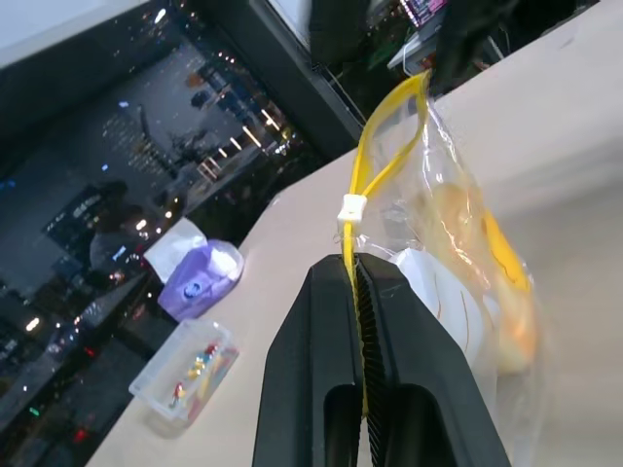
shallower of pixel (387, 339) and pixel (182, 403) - Pixel (387, 339)
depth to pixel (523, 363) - 17.7 cm
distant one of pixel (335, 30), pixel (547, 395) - Pixel (547, 395)
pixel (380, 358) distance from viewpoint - 6.6 cm
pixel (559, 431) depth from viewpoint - 16.4 cm
